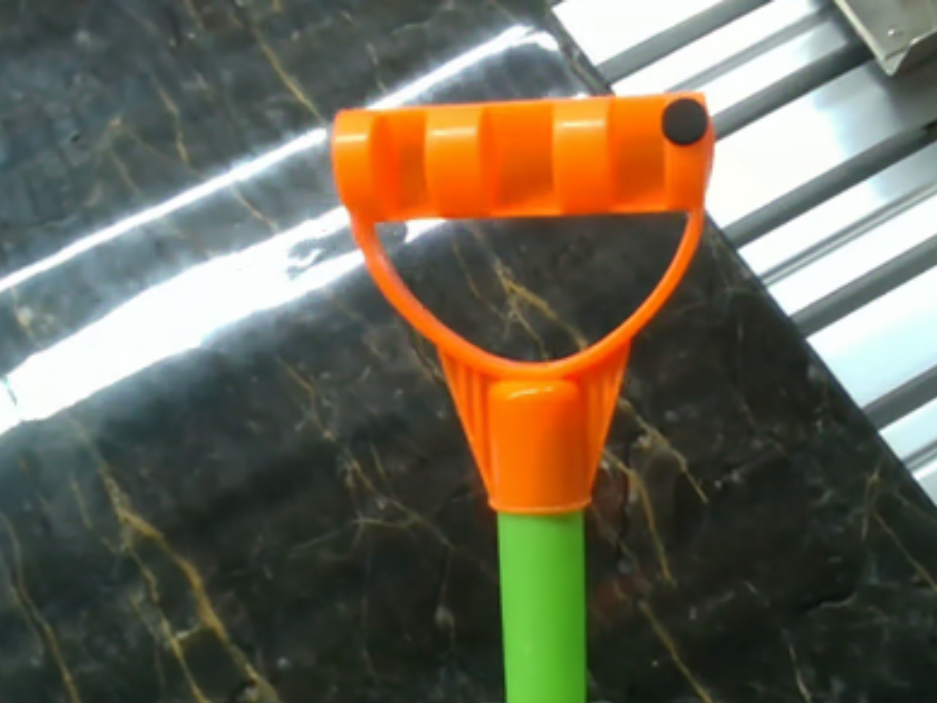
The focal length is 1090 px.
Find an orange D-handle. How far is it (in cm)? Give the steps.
Location: (609, 155)
Edges: (521, 103), (539, 514)
Apparent span = √((539 − 521)² + (514 − 103)²) = 411 px
Real span ≈ 5.5 cm
Depth = focal length × real span ÷ apparent span = 1090 × 5.5 ÷ 411 = 14.6 cm
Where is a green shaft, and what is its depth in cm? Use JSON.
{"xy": [539, 539], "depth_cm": 14.9}
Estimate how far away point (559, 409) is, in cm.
14.6
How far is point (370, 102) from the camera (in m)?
0.399
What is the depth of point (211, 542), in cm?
35.3
